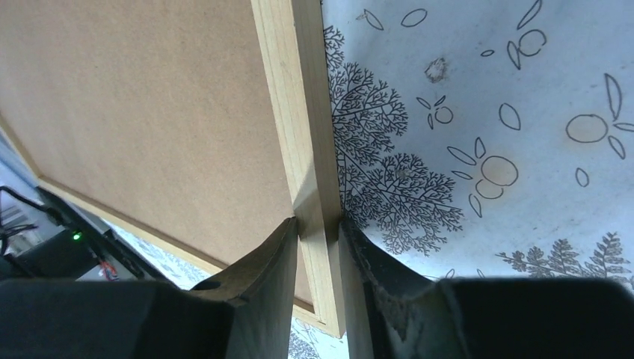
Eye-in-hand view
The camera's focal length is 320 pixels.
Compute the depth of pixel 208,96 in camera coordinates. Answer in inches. Its depth is about 6 inches.
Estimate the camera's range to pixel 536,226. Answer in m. Pixel 536,226 sits about 0.10 metres away.
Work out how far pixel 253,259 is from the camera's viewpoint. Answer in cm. I'd say 9 centimetres.
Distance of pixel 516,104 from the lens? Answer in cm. That's 9 centimetres.
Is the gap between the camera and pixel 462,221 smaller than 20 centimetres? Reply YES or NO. YES
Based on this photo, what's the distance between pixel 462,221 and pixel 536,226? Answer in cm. My estimate is 2 centimetres.
